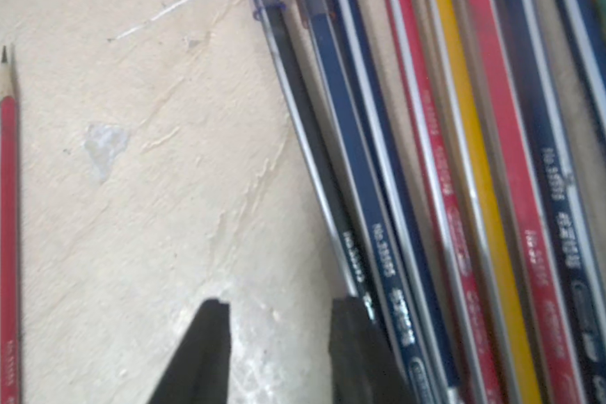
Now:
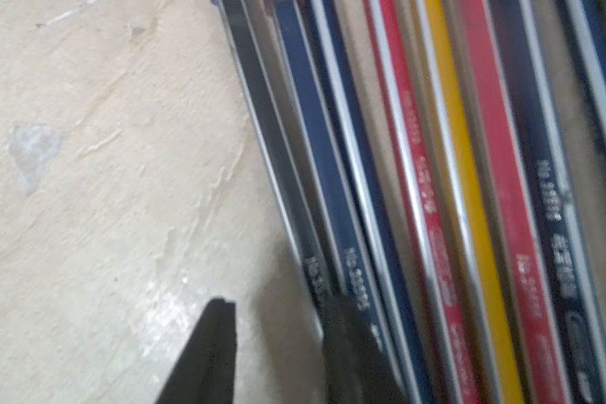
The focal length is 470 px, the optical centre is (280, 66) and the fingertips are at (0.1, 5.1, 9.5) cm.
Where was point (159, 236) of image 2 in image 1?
[212, 218]
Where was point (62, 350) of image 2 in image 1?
[130, 317]
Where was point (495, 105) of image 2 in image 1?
[504, 101]
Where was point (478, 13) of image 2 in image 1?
[488, 22]
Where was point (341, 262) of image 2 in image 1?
[369, 236]
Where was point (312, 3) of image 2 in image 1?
[342, 17]
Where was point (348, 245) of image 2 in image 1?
[375, 222]
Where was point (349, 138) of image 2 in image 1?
[376, 132]
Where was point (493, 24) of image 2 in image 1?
[501, 31]
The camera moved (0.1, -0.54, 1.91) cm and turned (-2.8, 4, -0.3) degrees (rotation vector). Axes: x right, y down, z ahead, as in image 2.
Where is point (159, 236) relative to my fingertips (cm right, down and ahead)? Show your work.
Match in image 1: (212, 218)
Lens distortion: small
Without the rotation = (212, 218) rotated by (2.8, -4, 0.3) degrees = (179, 194)
Disparity in y = 194 - 236 = -42 px
Pixels from centre = 194 - 66 = 128 px
Depth = (focal length × move down - pixels from centre × move ahead) / disparity = (470 × (-0.54) - 128 × 1.91) / (-42) = (-253.8 - 244.48) / (-42) = -498.28 / (-42) = 11.9 cm
Right of the camera ≈ -3.1 cm
Down from the camera ≈ 4.0 cm
From the fingertips = (right, down, depth) - fingertips = (-3.1, 4.0, 11.9) - (0.1, 5.1, 9.5) = (-3.2, -1.1, 2.4) cm
Is that point where the fingertips would close? no
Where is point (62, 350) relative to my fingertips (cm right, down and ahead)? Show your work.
Match in image 1: (130, 317)
Lens distortion: small
Without the rotation = (130, 317) rotated by (2.8, -4, 0.3) degrees = (96, 293)
Disparity in y = 293 - 350 = -57 px
Pixels from centre = 293 - 66 = 227 px
Depth = (focal length × move down - pixels from centre × move ahead) / disparity = (470 × (-0.54) - 227 × 1.91) / (-57) = (-253.8 - 433.57) / (-57) = -687.37 / (-57) = 12.1 cm
Right of the camera ≈ -5.6 cm
Down from the camera ≈ 6.8 cm
From the fingertips = (right, down, depth) - fingertips = (-5.6, 6.8, 12.1) - (0.1, 5.1, 9.5) = (-5.7, 1.7, 2.6) cm
Is that point where the fingertips would close? no
